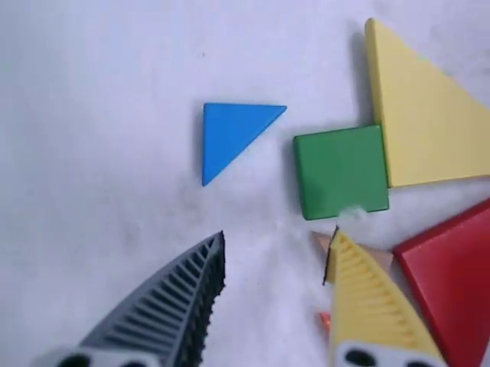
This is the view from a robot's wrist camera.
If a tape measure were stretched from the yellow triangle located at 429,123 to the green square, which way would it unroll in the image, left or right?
left

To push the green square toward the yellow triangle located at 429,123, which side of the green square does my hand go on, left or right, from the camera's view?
left

